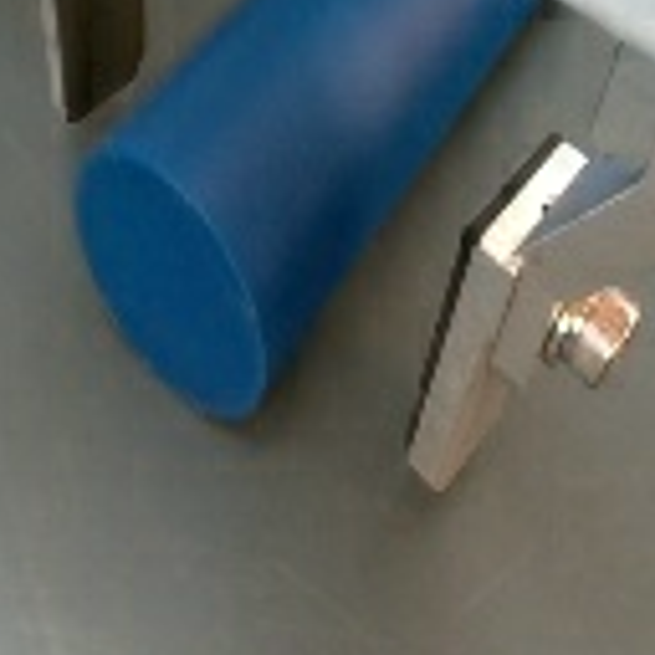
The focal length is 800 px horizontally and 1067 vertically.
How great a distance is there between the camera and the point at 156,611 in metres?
0.12

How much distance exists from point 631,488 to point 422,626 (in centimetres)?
4.4

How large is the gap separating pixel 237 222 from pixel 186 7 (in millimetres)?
97

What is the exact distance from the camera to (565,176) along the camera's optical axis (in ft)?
0.37

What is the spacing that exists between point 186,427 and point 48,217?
0.158 ft

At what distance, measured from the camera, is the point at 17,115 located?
0.17m

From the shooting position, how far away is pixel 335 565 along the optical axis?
13.2 centimetres

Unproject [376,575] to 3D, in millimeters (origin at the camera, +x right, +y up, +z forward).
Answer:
(8, -30, 132)

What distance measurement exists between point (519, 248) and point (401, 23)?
0.159 feet

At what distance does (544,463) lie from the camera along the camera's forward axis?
0.15 metres

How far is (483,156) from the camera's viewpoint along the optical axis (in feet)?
0.60

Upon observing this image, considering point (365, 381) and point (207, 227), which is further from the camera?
point (365, 381)

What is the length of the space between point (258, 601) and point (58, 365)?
0.163 ft

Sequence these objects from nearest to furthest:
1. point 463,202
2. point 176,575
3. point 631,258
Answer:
1. point 631,258
2. point 176,575
3. point 463,202

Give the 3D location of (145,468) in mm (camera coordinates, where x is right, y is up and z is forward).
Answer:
(-31, -18, 135)

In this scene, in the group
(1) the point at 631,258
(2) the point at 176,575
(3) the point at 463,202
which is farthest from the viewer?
(3) the point at 463,202

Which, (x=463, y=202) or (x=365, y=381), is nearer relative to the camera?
(x=365, y=381)

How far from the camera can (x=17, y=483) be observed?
13.0cm

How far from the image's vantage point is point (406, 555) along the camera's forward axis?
135 millimetres

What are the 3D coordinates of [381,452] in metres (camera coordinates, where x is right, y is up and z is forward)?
(0.009, -0.017, 0.143)

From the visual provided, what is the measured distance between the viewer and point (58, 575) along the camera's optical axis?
0.12 metres

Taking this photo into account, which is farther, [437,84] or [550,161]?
[437,84]
